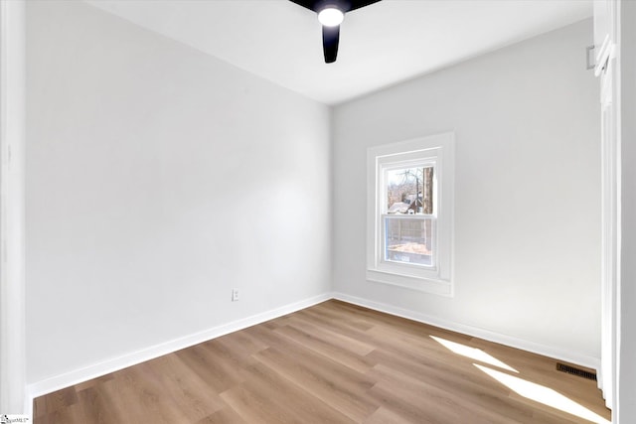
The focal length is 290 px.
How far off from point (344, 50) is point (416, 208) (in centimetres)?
181

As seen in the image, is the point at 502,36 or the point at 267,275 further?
the point at 267,275

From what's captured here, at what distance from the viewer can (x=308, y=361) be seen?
7.50ft

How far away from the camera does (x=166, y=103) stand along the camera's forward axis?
2426 millimetres

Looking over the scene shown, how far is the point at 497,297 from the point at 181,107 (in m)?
3.29

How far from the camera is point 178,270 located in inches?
98.2

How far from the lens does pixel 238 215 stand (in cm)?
293

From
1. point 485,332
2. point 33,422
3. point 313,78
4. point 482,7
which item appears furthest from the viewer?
point 313,78

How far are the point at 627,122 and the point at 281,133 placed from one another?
2948 mm

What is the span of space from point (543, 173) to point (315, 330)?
2.47 meters

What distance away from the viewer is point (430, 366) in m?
2.22

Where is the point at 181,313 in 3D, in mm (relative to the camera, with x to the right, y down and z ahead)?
(-1193, 885, 2516)

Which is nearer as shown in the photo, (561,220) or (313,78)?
(561,220)

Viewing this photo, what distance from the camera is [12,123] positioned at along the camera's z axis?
1.20 m

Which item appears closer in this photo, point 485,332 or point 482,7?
point 482,7

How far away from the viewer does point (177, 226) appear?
248cm

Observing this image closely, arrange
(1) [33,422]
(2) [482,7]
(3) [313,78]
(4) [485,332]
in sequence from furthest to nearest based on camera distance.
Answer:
(3) [313,78], (4) [485,332], (2) [482,7], (1) [33,422]

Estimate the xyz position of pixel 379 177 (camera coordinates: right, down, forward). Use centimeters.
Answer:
(75, -43, 356)

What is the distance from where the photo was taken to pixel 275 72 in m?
3.05

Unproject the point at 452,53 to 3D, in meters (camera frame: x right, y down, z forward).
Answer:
(1.24, -1.46, 2.65)

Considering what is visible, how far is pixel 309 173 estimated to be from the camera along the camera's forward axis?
3707 millimetres

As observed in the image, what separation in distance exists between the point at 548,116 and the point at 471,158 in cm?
63

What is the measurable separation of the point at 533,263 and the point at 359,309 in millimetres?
1860
